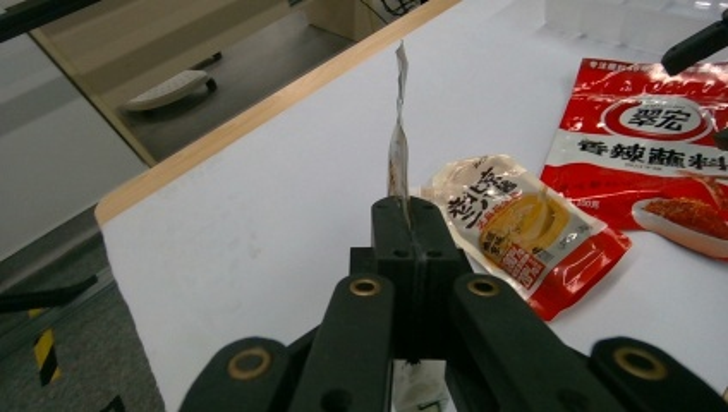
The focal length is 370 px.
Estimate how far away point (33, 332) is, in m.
1.136
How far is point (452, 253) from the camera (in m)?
0.082
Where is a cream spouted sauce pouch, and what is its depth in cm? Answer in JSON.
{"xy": [536, 242], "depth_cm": 28.0}
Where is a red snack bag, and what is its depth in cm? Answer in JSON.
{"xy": [636, 162], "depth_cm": 32.4}
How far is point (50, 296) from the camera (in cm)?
113.2
